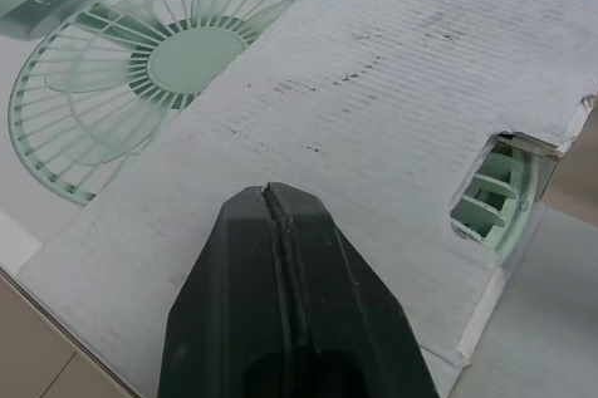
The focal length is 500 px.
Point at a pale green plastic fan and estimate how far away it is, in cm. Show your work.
Pixel: (490, 215)
Endpoints: (473, 180), (528, 214)
Size in pixels = √((528 − 473)² + (214 − 180)²) = 65 px
True size ≈ 1.3 cm
Distance = focal length × true size ÷ size in pixels = 500 × 1.3 ÷ 65 = 10.0 cm
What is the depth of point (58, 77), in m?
0.151
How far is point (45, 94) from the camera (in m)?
0.147
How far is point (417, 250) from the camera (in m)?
0.092
